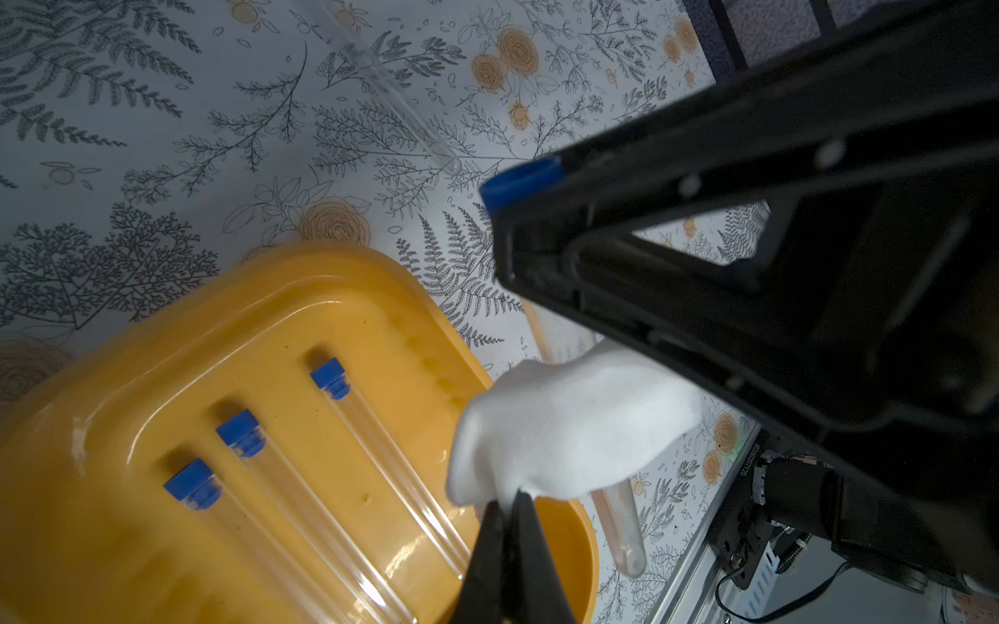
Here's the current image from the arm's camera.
Question: For alignment with the yellow tray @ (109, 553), is a left correction of the hand required?
Answer: Yep

Question: Along the approach direction, how far must the gripper still advance to reach the yellow tray?
Answer: 2.1cm

Question: How much do I need to move up or down, in my own frame, to center the gripper on the yellow tray?
Answer: Down by 5.5cm

